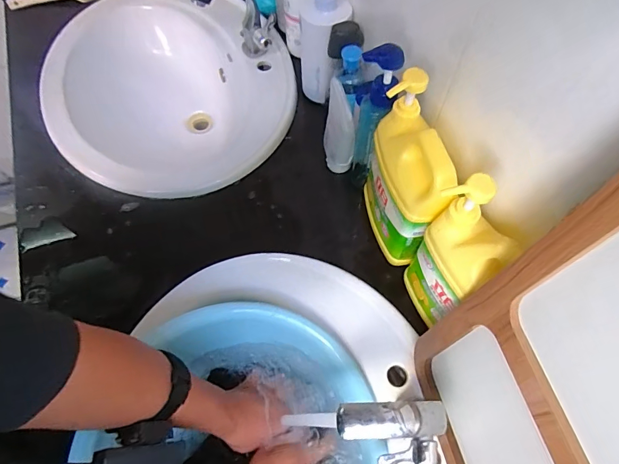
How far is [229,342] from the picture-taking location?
55.4 centimetres

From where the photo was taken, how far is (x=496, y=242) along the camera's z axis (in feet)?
1.243

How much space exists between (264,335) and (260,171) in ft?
0.934

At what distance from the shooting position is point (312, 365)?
53.4 centimetres

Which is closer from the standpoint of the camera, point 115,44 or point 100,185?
point 100,185

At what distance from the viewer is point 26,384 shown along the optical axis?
28.2 cm

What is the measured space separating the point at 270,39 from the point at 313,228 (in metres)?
0.376

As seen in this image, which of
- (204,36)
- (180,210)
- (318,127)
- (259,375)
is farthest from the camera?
(204,36)

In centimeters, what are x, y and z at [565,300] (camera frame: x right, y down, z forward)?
(19.5, 5.2, 29.4)

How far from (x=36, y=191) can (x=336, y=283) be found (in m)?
0.532

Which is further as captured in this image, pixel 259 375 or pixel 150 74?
pixel 150 74

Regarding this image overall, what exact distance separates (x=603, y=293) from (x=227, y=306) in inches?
15.62

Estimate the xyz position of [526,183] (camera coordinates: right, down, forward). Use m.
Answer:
(0.208, -0.046, 0.375)

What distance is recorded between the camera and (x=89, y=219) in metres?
0.661

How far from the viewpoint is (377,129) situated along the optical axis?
0.511 metres

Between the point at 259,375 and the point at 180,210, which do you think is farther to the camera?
the point at 180,210

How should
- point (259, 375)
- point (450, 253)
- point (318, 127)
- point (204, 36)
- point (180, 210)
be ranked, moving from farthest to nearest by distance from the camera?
point (204, 36) > point (318, 127) > point (180, 210) > point (259, 375) > point (450, 253)

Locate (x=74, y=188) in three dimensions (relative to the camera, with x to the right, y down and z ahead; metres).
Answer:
(-0.389, -0.072, 0.693)

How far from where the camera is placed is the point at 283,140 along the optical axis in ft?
2.355

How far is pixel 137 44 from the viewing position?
865mm

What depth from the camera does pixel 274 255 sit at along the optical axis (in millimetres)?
597

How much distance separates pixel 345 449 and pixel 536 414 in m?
0.258

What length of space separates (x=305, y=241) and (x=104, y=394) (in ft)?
1.209
